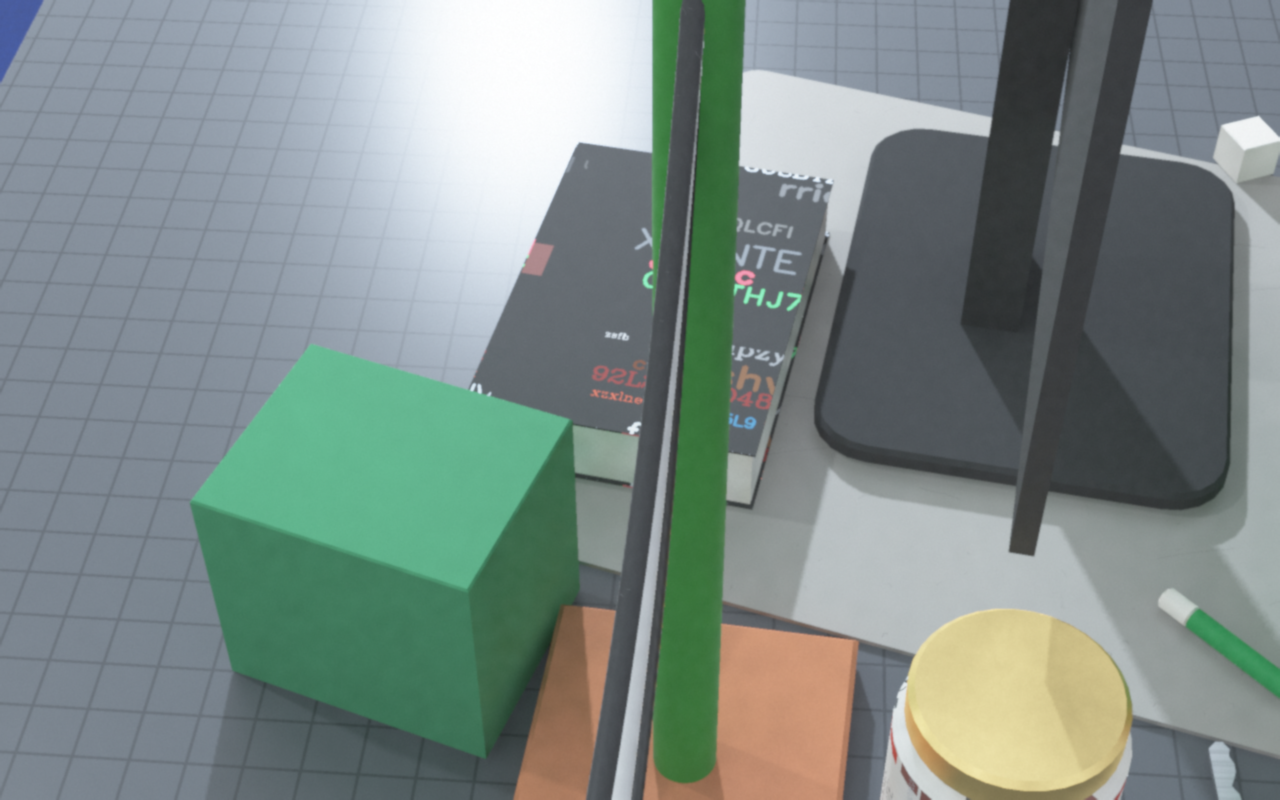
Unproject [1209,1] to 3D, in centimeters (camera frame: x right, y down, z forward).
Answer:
(30.4, -21.3, 103.9)

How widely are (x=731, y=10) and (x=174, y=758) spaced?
1.254ft

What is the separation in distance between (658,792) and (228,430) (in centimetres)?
26.1

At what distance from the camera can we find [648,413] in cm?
46.2

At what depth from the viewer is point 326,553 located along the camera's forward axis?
25.62 inches

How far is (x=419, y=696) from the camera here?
0.690 m

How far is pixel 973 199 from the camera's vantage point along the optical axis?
2.966ft

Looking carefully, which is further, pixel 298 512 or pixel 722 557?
pixel 298 512

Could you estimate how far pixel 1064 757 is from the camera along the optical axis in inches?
22.25

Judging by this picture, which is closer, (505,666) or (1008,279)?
(505,666)

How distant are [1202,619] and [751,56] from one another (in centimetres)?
40.8

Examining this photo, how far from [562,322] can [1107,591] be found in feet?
0.807

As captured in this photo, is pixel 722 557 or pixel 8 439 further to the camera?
pixel 8 439

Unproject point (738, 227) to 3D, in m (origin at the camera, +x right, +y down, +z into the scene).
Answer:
(0.043, -0.076, 0.857)

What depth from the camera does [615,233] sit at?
85.5 centimetres

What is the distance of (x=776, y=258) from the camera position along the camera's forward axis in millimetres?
842

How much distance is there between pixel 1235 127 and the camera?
3.032ft
